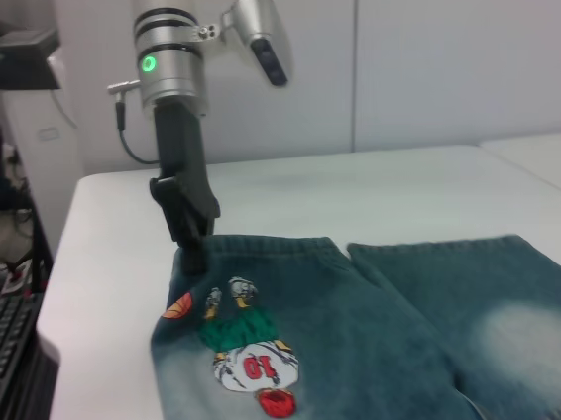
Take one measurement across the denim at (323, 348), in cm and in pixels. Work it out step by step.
Physical size ≈ 21.5 cm
Edges: (151, 348), (442, 348)
Size in the image = 442 - 151 = 291 px
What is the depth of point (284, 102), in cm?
84.4
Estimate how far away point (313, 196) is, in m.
0.734
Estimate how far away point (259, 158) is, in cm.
87.2
